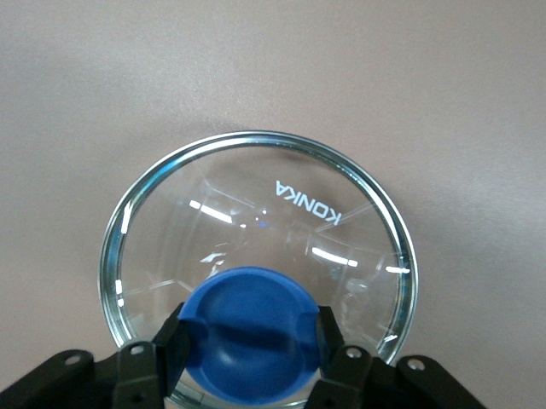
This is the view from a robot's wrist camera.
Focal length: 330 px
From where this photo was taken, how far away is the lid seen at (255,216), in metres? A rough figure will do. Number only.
0.20

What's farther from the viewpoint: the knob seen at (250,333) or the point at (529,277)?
point at (529,277)

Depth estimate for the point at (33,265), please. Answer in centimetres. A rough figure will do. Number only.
25

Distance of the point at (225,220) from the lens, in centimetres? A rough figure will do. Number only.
21

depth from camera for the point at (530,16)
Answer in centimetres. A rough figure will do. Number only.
20

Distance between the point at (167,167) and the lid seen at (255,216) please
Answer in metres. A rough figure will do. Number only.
0.06

